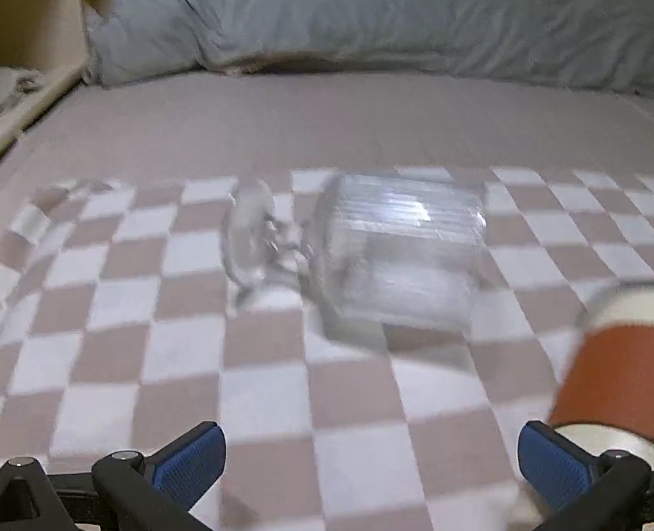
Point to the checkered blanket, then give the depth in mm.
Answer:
(259, 406), 202 mm

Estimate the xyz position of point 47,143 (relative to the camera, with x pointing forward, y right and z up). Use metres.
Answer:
(0.571, -0.391, 0.177)

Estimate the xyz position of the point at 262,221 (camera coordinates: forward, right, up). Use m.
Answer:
(0.249, -0.034, 0.023)

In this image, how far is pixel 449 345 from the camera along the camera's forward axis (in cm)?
22.8

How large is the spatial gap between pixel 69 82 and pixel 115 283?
0.696m

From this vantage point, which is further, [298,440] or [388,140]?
[388,140]

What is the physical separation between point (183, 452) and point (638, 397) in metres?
0.138

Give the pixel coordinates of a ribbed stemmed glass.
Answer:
(392,258)

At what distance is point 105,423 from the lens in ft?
0.627

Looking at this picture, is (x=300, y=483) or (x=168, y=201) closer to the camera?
(x=300, y=483)

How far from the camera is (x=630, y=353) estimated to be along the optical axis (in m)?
0.138

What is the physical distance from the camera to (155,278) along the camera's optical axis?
266 millimetres

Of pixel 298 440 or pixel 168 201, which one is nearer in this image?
pixel 298 440

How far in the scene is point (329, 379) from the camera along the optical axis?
0.214 metres

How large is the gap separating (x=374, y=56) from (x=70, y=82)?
1.851 ft

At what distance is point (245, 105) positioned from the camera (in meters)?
0.675

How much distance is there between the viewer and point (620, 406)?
0.127m

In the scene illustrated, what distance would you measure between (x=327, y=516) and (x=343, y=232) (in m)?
0.118

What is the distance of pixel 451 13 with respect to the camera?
812mm
